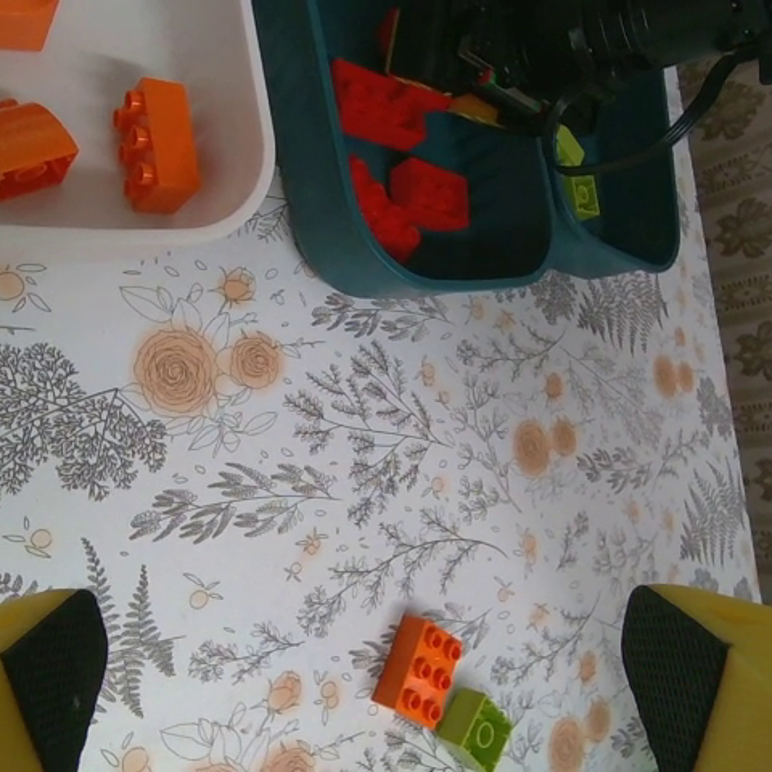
Should you shift left or right to be lined up with the green lego seen at 481,729? -> right
Tell me how to nudge the arm so it's aiming right at the orange lego seen at 422,671. I need it in cm. -> right: 3.4 centimetres / down: 20.2 centimetres
How far do I shift left or right to line up with the white container seen at 243,163, in cm? -> left: 4.7 centimetres
Is moving up or moving down in the wrist cam view what aims the gripper at the white container seen at 243,163? -> up
Looking at the wrist feed, should the fingers be moved up or down to point at the green lego seen at 481,729? -> down
